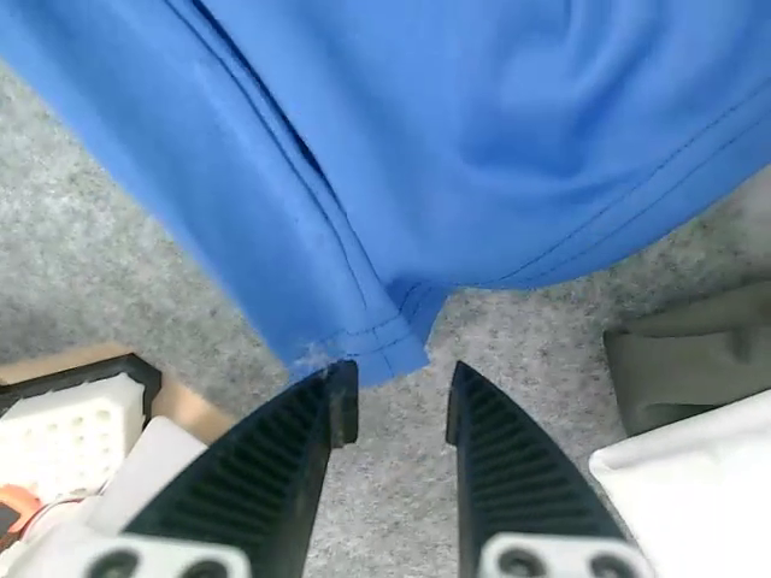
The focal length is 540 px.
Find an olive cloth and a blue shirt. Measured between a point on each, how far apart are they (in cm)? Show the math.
Olive cloth: at (687, 363), depth ≈ 16.1 cm
Blue shirt: at (422, 145), depth ≈ 15.7 cm
Difference in the image plane ≈ 10.1 cm
Depth difference = 16.1 − 15.7 = 0.4 cm
Distance = √(difference in the image plane² + depth difference²) = √(10.1² + 0.4²) = 10.1 cm
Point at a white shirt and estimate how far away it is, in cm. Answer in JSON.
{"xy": [711, 483], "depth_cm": 15.5}
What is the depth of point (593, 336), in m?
0.19
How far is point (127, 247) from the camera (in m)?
0.18
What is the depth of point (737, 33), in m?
0.13
